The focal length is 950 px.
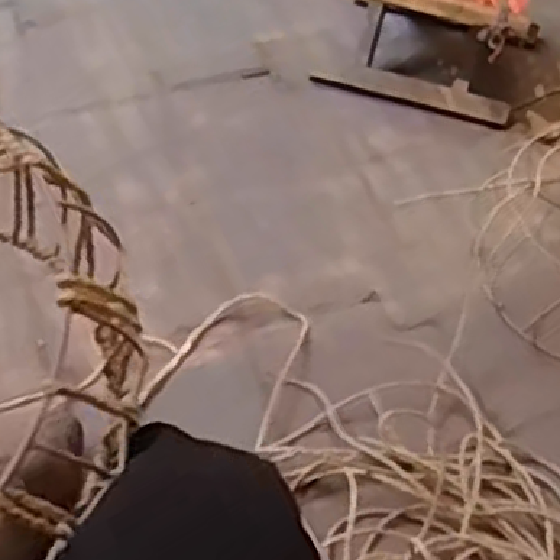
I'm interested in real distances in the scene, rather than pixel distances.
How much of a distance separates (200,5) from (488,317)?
71.2 centimetres

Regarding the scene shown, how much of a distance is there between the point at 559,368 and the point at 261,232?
0.383 m

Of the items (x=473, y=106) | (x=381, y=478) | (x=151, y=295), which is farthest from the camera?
(x=473, y=106)

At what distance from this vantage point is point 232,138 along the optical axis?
122.8cm

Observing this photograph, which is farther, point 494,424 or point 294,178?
point 294,178

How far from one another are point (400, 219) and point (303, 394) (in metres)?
0.290

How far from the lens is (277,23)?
4.639ft

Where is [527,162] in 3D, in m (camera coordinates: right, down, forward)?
(0.297, -0.140, 1.113)

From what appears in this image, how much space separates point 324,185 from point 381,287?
163mm

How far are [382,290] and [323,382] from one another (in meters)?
0.149

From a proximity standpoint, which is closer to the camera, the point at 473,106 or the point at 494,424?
the point at 494,424

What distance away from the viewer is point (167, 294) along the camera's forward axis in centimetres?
108.5

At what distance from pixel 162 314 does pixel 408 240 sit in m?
0.301

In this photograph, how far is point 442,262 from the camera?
3.653 ft

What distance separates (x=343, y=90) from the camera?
129.5cm

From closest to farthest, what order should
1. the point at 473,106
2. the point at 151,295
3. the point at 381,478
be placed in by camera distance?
the point at 381,478
the point at 151,295
the point at 473,106

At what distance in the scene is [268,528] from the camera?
1.383ft

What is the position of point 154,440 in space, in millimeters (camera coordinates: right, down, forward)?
(-57, 73, 458)

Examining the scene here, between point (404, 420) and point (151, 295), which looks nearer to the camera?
point (404, 420)

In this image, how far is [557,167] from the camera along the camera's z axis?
1.160m

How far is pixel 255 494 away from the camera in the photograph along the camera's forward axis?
43.2 cm

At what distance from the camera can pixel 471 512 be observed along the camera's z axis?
886 millimetres

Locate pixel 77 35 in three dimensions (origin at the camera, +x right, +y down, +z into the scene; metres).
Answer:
(-0.281, -0.342, 1.338)
